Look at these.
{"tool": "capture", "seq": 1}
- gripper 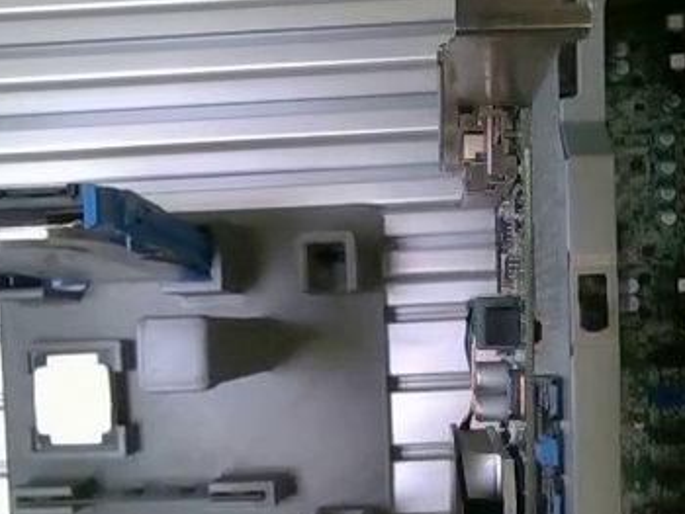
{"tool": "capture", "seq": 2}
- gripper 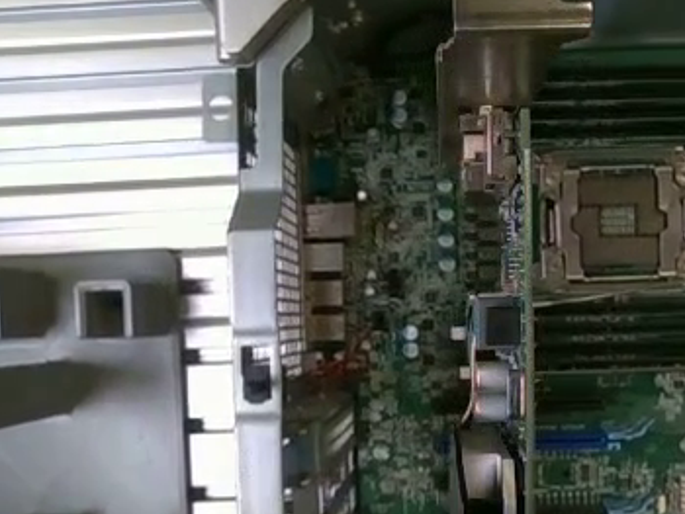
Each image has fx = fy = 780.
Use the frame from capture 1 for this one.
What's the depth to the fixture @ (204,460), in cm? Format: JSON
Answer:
{"value_cm": 43.6}
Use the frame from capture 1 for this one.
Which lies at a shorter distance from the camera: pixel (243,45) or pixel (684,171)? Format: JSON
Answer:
{"value": "pixel (684,171)"}
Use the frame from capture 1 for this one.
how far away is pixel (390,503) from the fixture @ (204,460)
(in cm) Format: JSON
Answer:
{"value_cm": 10.7}
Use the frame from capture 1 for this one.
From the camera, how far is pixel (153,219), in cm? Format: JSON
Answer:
{"value_cm": 34.1}
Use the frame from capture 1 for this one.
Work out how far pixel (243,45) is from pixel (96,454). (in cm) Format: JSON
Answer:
{"value_cm": 24.2}
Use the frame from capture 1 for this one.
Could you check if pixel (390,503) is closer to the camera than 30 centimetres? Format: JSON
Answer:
{"value": false}
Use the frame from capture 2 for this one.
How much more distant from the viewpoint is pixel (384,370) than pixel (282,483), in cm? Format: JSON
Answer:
{"value_cm": 14.4}
